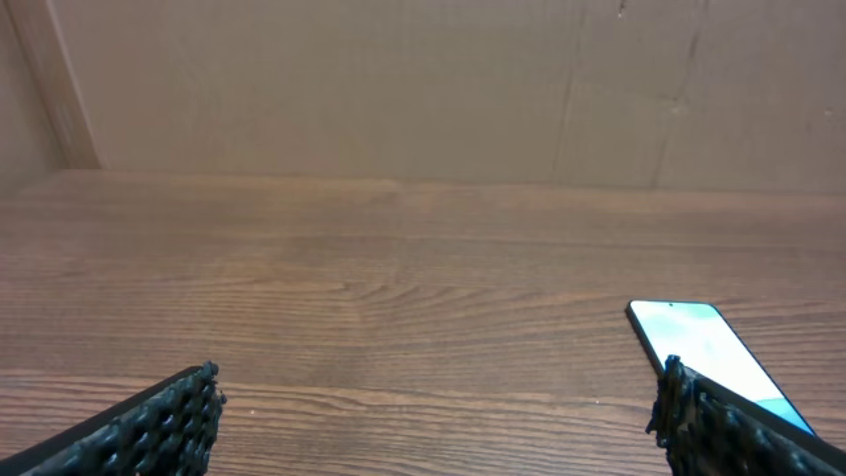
Query: The phone - right of the hand or not? True or false?
Result: true
Query: The phone: how far in front of the fingers, along the direction the hand points?
Result: I'd say 20.8cm.
